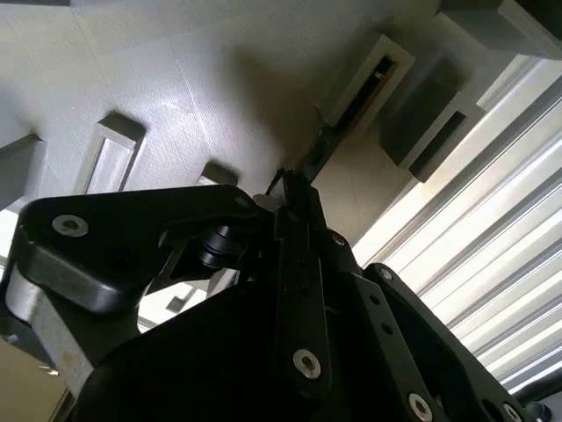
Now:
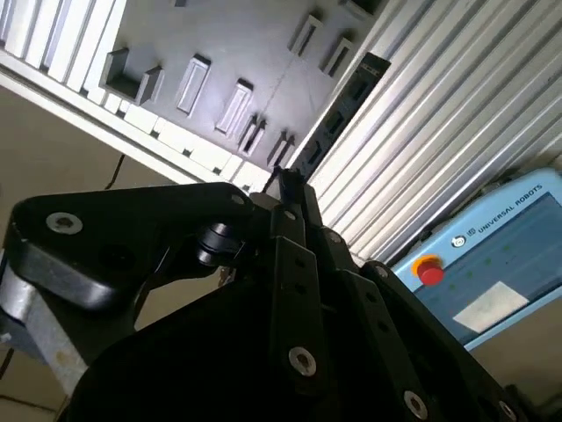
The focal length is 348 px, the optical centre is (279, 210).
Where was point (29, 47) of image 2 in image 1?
out of view
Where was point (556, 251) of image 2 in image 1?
out of view
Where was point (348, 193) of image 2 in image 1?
hidden
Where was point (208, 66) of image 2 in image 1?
[135, 139]
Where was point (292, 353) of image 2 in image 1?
on the gripper
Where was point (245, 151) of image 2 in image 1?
hidden
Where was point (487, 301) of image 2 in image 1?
out of view
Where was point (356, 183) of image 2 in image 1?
hidden
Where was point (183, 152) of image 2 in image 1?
hidden
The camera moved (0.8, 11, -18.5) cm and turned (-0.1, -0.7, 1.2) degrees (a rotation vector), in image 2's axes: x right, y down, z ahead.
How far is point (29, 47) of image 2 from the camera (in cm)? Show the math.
Match in image 1: out of view, so can't triangulate
Depth: about 33.6 cm
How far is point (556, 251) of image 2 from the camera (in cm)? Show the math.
Match in image 1: out of view, so can't triangulate
Depth: about 43.3 cm
